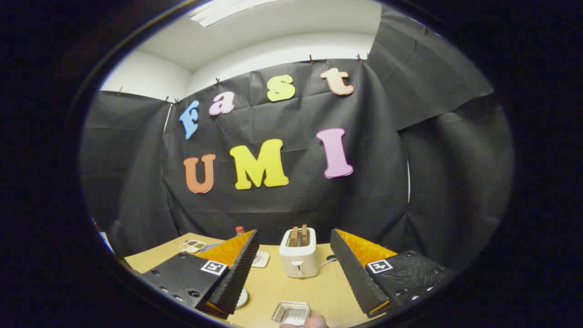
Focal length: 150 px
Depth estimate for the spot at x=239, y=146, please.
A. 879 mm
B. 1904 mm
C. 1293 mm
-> A.
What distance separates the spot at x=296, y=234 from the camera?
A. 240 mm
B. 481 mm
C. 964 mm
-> B.
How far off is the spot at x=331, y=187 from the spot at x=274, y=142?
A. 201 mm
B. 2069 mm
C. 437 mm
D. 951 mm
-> C.
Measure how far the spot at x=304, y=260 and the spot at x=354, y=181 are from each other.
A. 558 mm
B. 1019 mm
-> A.
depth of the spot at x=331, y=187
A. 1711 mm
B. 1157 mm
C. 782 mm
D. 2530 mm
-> C.
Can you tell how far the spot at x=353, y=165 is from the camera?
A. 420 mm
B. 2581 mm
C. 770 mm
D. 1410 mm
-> C.
